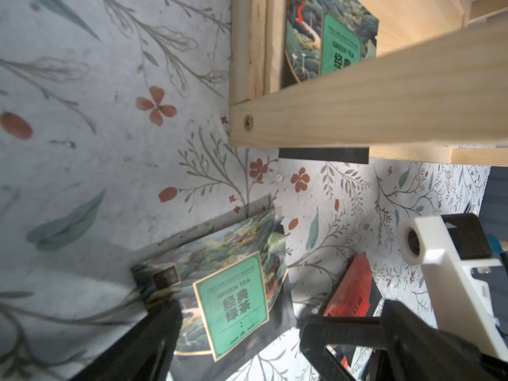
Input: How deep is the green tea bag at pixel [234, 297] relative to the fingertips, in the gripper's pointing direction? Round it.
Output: ~1 inch.
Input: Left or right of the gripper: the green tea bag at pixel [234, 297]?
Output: Left.
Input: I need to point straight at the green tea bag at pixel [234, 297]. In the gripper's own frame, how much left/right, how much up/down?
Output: The gripper should go 2.6 cm left and 2.2 cm down.
